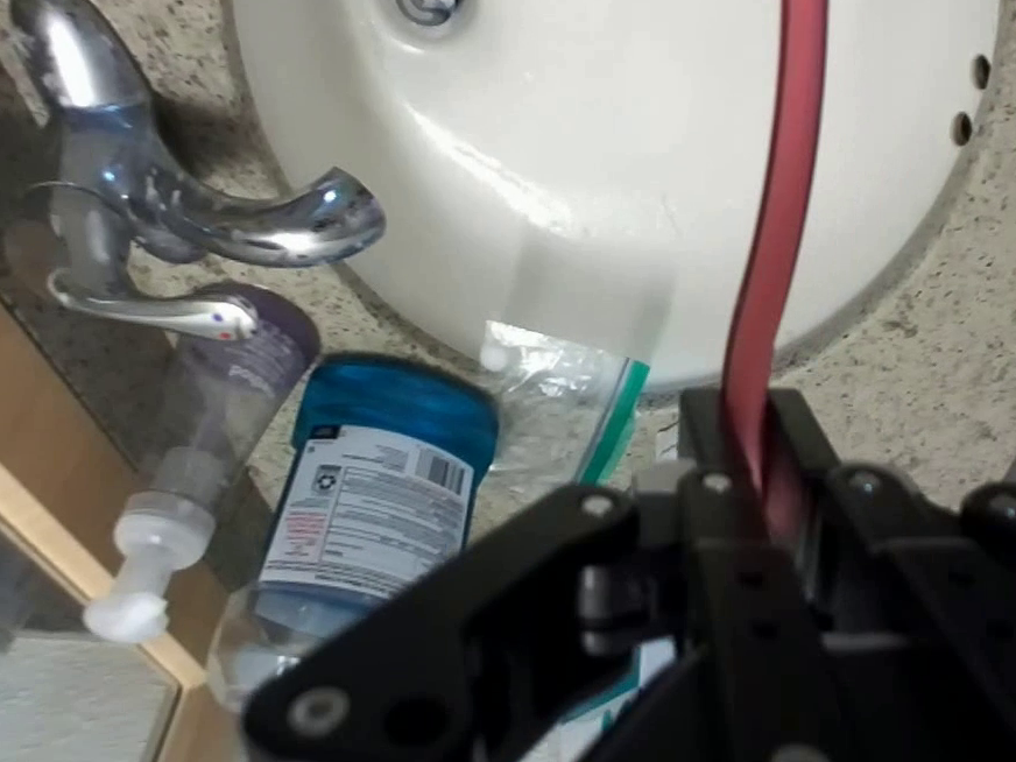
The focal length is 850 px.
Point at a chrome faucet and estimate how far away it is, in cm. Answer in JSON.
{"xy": [127, 181], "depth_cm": 37.4}
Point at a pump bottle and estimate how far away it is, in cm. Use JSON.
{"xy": [220, 396], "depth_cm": 47.0}
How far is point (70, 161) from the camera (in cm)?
37.1
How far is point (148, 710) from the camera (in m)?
0.63
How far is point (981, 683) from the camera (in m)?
0.08
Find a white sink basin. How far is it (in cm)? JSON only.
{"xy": [586, 82], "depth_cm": 51.2}
